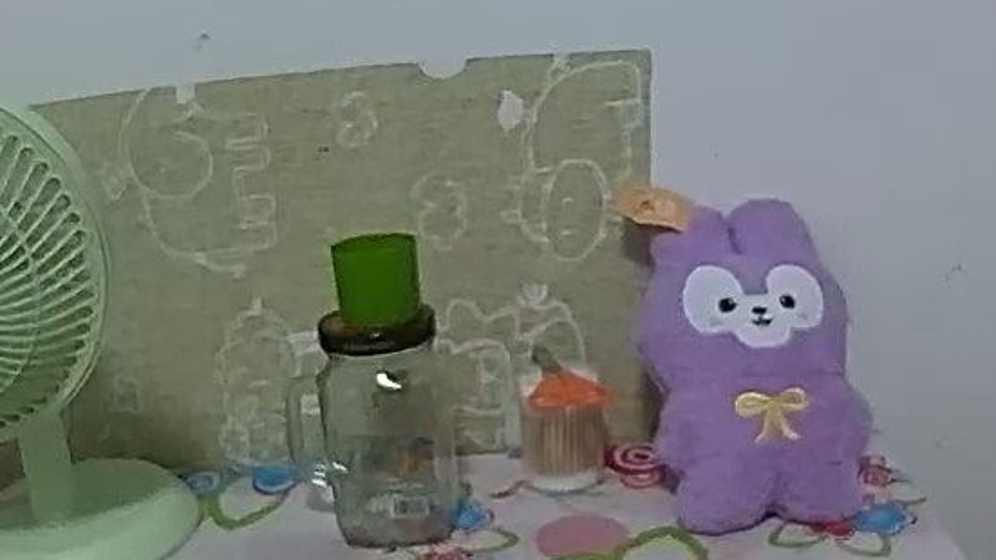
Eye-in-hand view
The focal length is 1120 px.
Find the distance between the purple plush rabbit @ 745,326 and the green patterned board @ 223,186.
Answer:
37.2 centimetres
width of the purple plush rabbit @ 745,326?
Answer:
12.0 centimetres
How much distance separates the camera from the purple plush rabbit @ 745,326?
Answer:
68.7 centimetres
